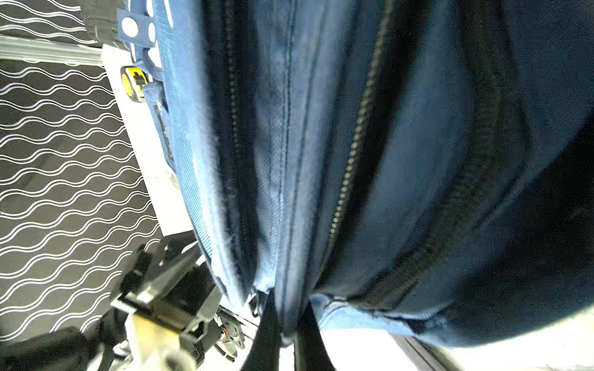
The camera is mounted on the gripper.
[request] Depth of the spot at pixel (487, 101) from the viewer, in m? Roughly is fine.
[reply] ~0.06 meters
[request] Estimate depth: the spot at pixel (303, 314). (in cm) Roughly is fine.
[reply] ~7 centimeters
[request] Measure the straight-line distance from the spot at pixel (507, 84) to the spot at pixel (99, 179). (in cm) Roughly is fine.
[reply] ~87 centimeters
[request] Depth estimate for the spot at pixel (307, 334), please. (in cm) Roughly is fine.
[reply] ~7 centimeters
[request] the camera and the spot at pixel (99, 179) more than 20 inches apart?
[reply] yes
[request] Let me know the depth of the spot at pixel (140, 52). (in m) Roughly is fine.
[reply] ~0.25 meters
